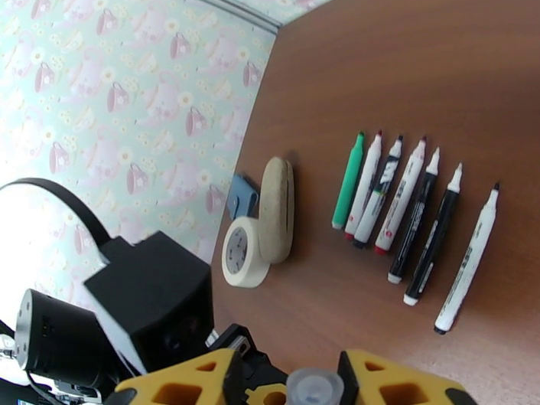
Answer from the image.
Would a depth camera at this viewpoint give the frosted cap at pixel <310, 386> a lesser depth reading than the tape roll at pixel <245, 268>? Yes
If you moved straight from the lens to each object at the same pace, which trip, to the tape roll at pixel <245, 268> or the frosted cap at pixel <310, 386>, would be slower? The tape roll
